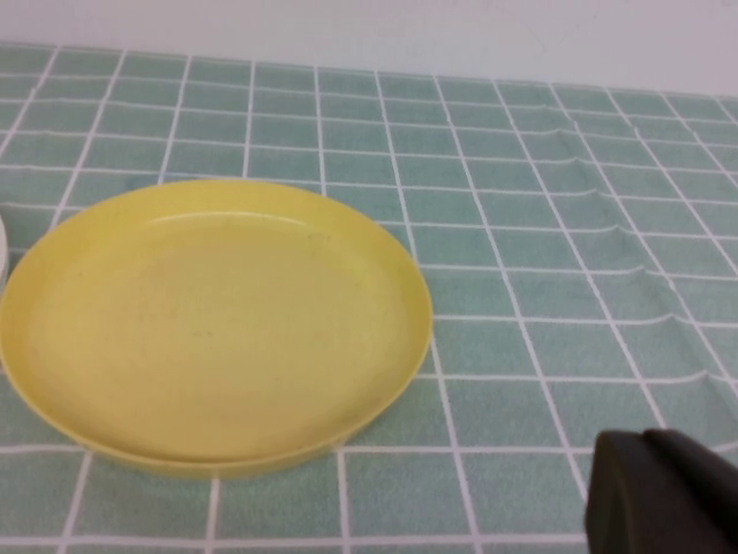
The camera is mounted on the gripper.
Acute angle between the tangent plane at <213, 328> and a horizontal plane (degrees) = 0
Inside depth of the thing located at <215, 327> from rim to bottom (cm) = 1.5
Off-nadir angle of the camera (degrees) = 50
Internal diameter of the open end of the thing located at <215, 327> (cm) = 18.2
